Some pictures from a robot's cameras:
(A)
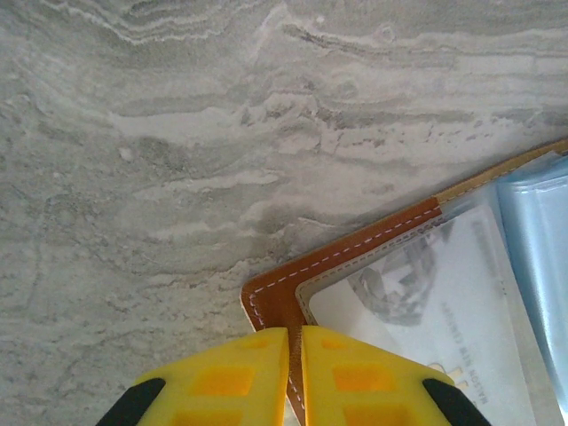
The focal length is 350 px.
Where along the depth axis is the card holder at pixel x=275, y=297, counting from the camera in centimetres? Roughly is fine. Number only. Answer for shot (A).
9
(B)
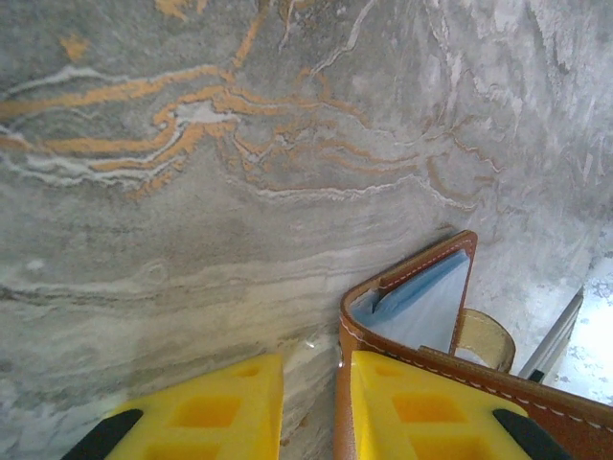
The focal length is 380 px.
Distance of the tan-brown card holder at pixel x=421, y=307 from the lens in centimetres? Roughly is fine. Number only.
12
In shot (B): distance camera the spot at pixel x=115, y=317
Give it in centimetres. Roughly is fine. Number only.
6
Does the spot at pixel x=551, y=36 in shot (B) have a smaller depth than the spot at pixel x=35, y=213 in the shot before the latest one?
No
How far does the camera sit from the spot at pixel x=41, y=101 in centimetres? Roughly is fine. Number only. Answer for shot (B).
5
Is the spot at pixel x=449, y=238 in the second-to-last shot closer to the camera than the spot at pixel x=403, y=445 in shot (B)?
No
